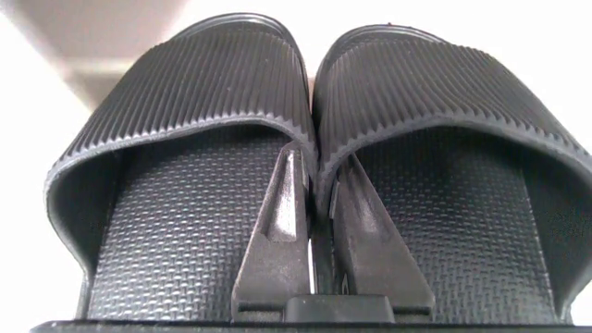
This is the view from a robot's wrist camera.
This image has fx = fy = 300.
Along the camera's viewing axis, the point at column 412, row 187 is 5.6 inches out.
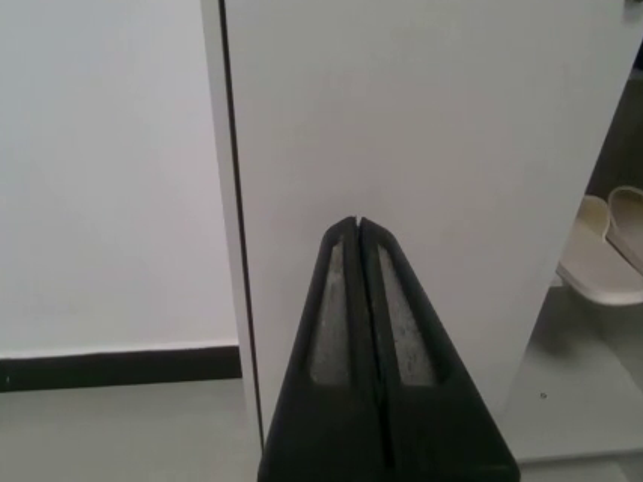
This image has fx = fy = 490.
Along the camera's viewing axis, the point at column 414, row 154 is 10.8 inches out.
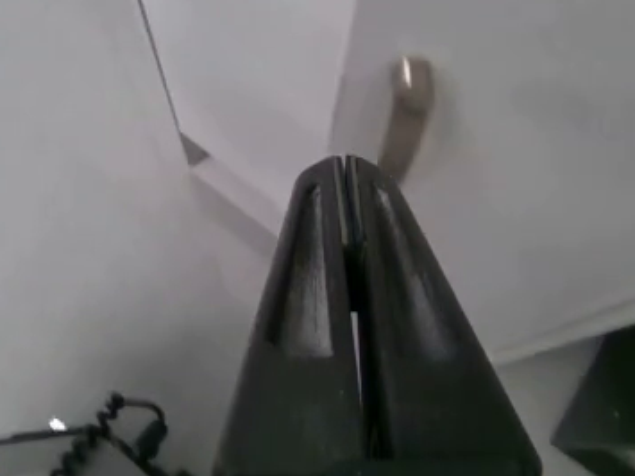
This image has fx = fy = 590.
Along the camera's viewing axis, the point at column 122, row 24 is 35.6 inches out.
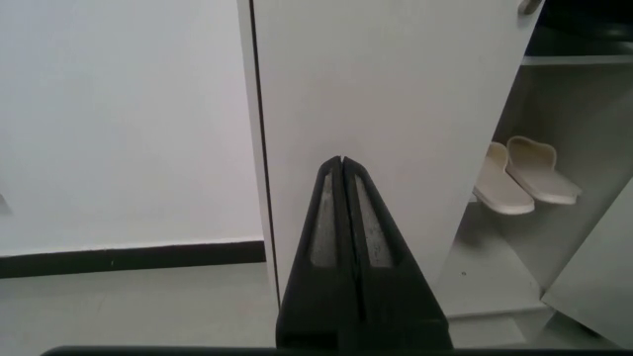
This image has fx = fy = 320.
Along the camera's viewing axis, the point at column 407, row 45 is 9.5 inches out.
